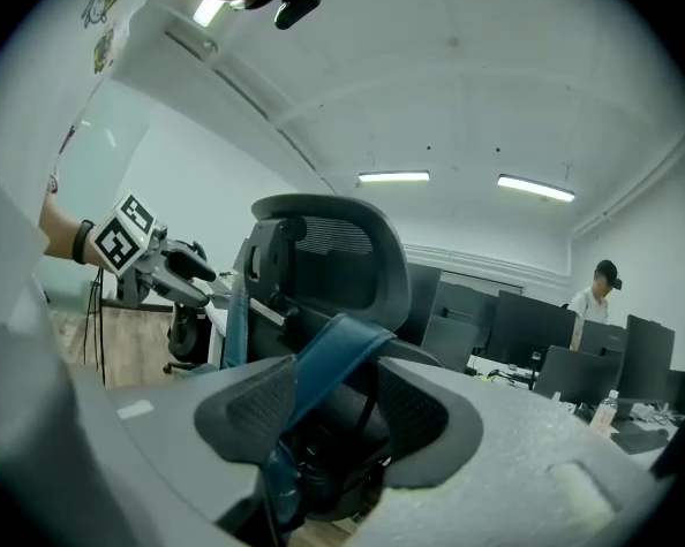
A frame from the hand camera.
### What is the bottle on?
A desk

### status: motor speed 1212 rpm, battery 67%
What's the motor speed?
1212 rpm

### What is the distance between the camera and the spot at pixel (478,184)? Answer in cm.
233 centimeters

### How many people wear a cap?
One person is wearing a cap.

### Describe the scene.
This is a fisheye view of a white-walled office with a mesh-backed chair in the middle, a blue strap across it and dark gripper fingers in front. On the right, a person in a dark cap stands behind desks crowded with monitors. On the left, an arm with a black wristband is next to a gripper carrying black and white square markers.

### Please report the distance between the lens and the chair seen at (328,268). Answer in cm.
24 centimeters

